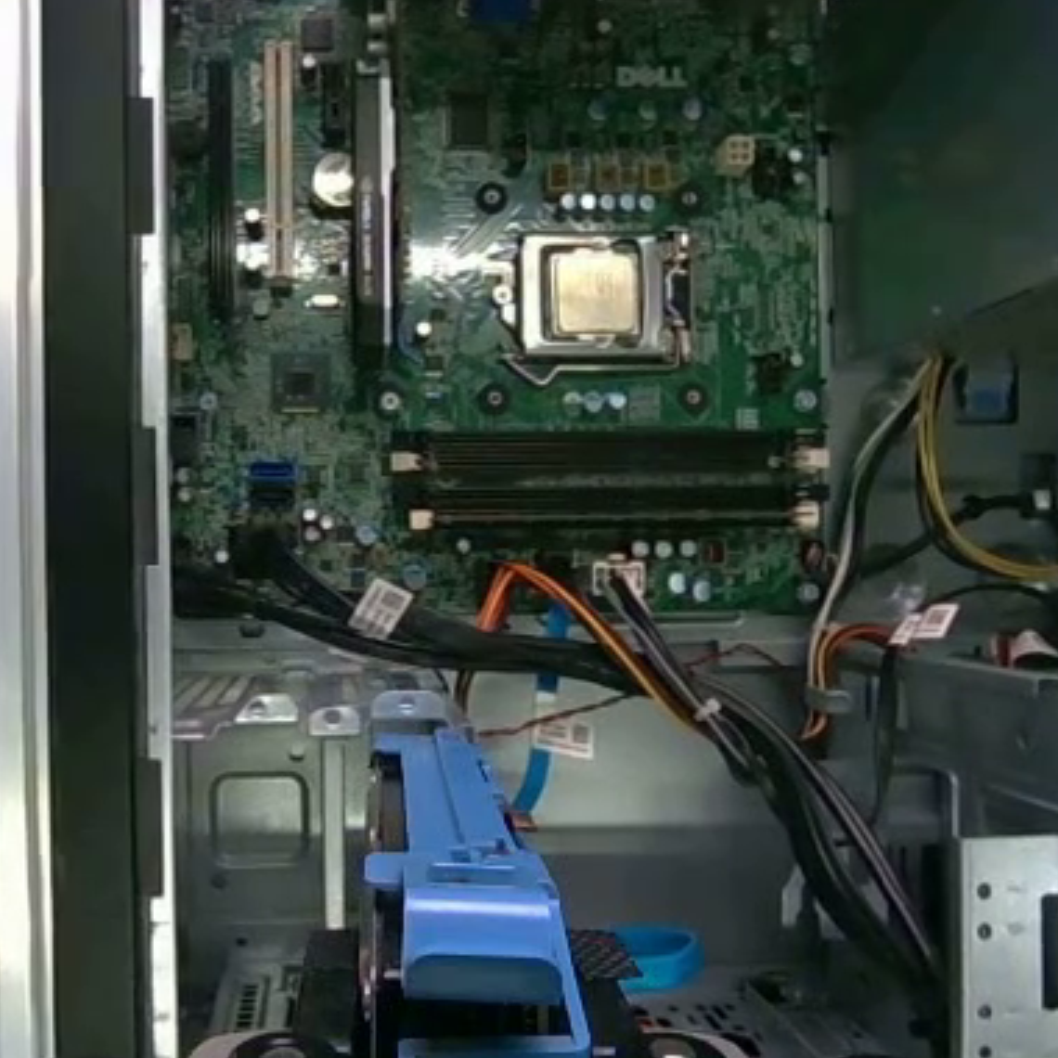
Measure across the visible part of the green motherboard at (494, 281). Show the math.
Physical span ≈ 20.6 cm
Endpoints: (488, 573), (501, 24)
Span in pixels = √((501 - 488)² + (573 - 24)²) = 549 px
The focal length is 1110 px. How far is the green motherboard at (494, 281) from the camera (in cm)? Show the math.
Depth = focal length × physical span / span in pixels = 1110 × 20.6 / 549 = 41.7 cm
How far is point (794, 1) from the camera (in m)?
0.416
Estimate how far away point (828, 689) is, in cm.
39.1
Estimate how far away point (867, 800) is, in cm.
36.2
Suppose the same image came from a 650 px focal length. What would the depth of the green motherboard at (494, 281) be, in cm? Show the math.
Depth = focal length × physical span / span in pixels = 650 × 20.6 / 549 = 24.4 cm
